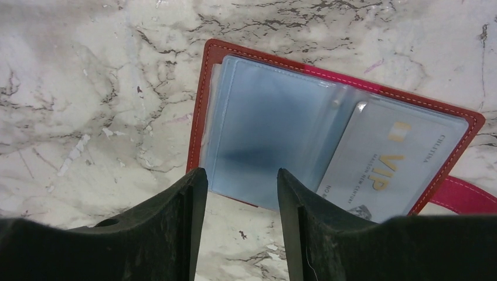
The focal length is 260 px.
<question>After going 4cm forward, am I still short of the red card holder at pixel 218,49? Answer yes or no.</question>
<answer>yes</answer>
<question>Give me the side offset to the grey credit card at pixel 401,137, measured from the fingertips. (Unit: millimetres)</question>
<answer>Maybe 90mm right.</answer>
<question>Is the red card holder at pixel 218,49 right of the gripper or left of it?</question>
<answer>left</answer>
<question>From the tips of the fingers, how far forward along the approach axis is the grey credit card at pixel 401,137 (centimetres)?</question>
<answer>Around 1.1cm to go.</answer>
